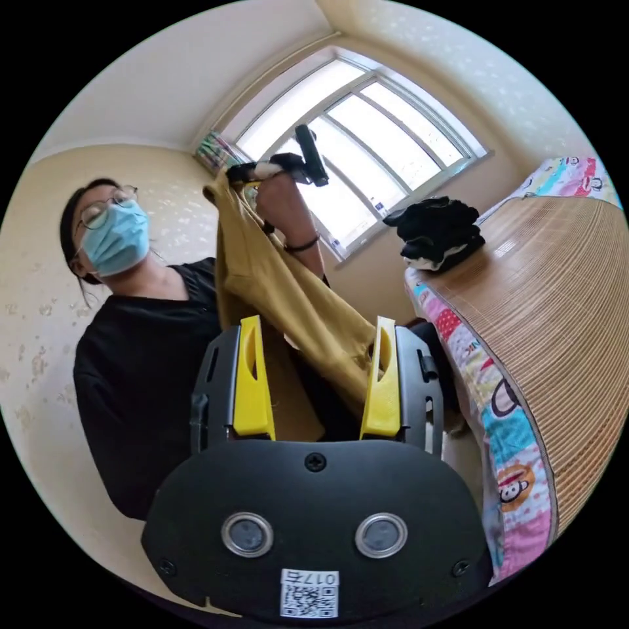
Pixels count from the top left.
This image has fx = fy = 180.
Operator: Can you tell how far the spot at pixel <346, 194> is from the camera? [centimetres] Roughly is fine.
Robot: The depth is 145 centimetres.
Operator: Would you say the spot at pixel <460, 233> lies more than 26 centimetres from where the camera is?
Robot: Yes
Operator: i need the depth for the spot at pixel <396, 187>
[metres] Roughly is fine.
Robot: Approximately 1.27 metres.
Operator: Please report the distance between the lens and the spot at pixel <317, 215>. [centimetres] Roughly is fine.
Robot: I'd estimate 162 centimetres.
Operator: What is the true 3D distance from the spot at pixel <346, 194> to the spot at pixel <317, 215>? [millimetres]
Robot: approx 352 millimetres
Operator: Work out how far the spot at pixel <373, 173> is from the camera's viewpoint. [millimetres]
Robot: Estimated at 1287 millimetres.
